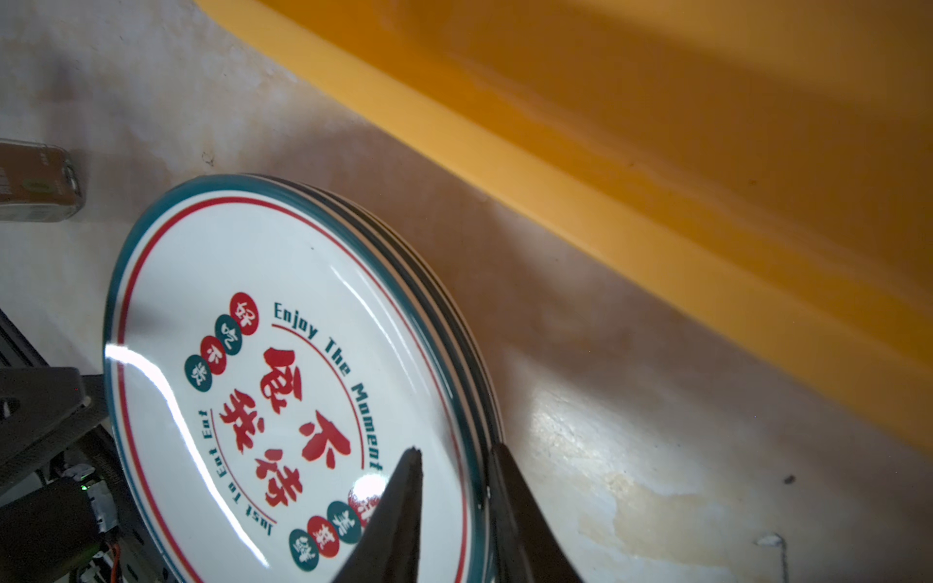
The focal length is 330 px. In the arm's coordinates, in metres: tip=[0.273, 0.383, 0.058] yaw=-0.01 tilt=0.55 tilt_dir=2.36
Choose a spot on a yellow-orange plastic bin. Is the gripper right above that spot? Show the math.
Yellow-orange plastic bin: at (656, 151)
Spot straight below the gripper: (453, 460)
Gap right in the image ≈ 0.052 m
Gap up in the image ≈ 0.085 m
Image right, in the arm's axes = (cos(yaw), sin(yaw)) = (cos(-0.01), sin(-0.01)) = (1.000, -0.010)
Image up, in the arm's axes = (-sin(yaw), cos(yaw)) = (0.010, 1.000)
Move = gap right × image right + gap up × image up = 0.052 × (1.000, -0.010) + 0.085 × (0.010, 1.000) = (0.053, 0.084) m
Goal = tip + move = (0.273, 0.383) + (0.053, 0.084) = (0.326, 0.467) m
Length of the move = √(0.053² + 0.084²) = 0.099 m
Lined up (within 0.02 m)? 0.099 ≥ 0.02, so no
